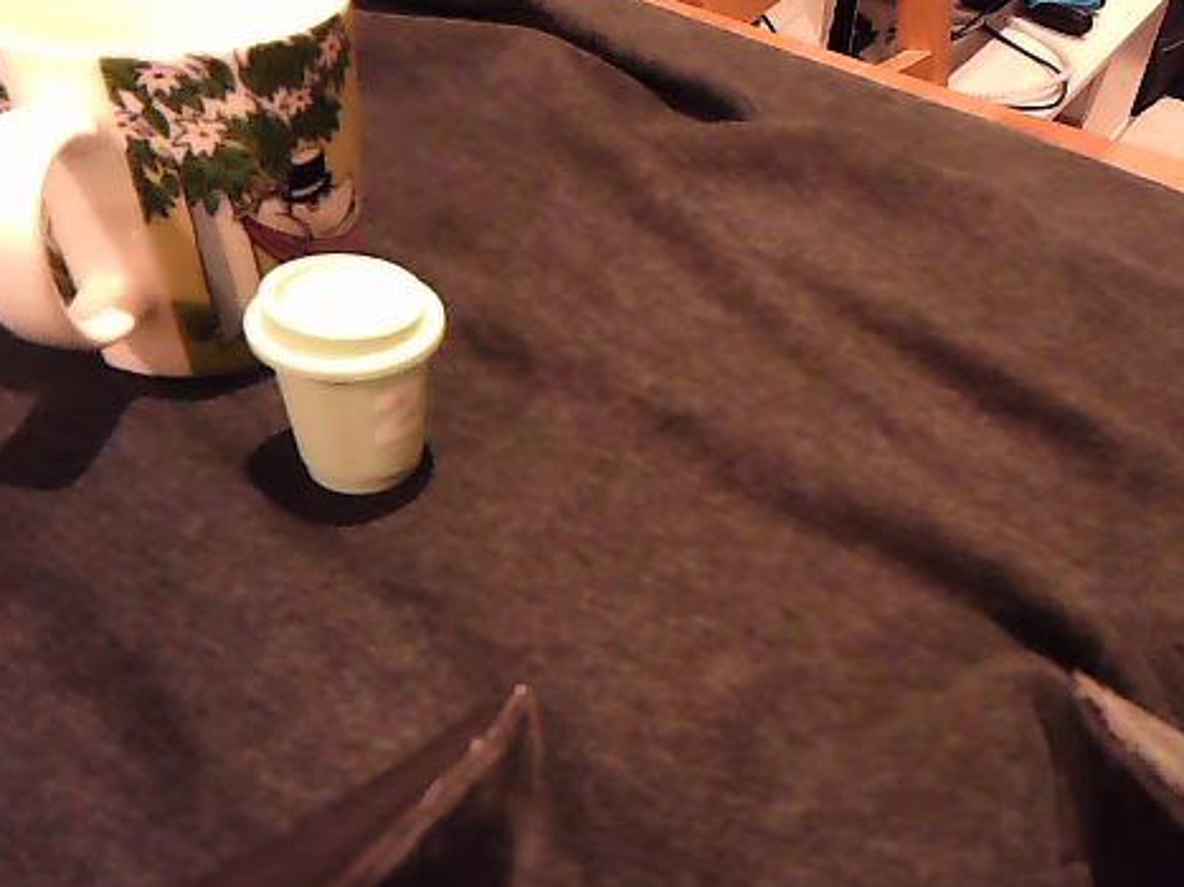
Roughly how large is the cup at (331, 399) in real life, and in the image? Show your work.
Physical size: about 4.8 cm
Edge pixels: (317, 481), (357, 253)
Size in pixels = sqrt((357 - 317)^2 + (481 - 253)^2) = 231 px
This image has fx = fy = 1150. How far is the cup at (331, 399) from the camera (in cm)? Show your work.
Depth = focal length * physical size / size in pixels = 1150 * 4.8 / 231 = 23.9 cm
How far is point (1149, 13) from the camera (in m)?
1.83
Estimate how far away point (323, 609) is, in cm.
21.9
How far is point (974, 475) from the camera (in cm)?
26.9
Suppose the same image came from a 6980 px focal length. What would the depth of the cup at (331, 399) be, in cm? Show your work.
Depth = focal length * physical size / size in pixels = 6980 * 4.8 / 231 = 145.0 cm
